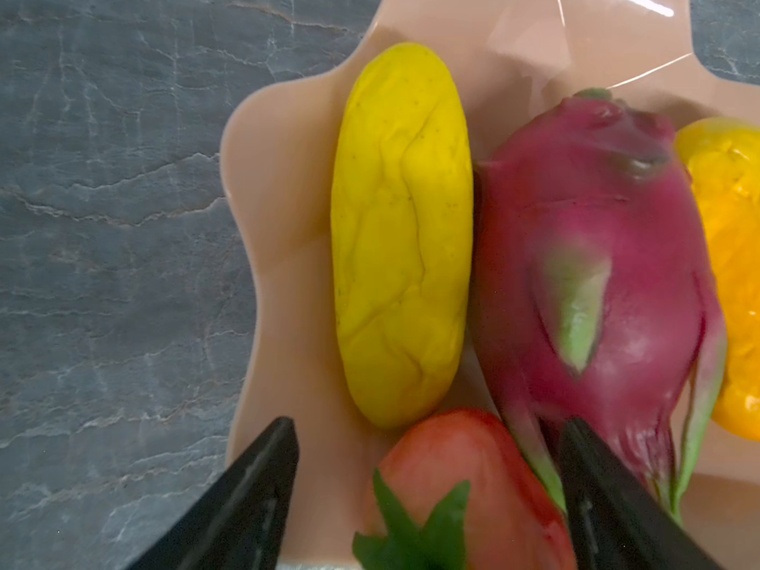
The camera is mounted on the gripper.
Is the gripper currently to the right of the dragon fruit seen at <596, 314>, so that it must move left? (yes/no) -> No
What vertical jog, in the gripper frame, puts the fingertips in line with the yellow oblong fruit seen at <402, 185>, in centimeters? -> Up by 4.9 cm
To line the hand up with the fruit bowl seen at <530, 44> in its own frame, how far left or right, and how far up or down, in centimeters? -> Right by 5.2 cm / up by 8.4 cm
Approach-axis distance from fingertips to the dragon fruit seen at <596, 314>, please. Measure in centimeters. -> ~1.9 cm
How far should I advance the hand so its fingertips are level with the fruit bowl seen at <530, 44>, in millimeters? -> ~127 mm
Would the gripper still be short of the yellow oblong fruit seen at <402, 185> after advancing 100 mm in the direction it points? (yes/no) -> No
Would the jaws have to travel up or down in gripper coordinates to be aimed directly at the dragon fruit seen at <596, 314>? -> Up
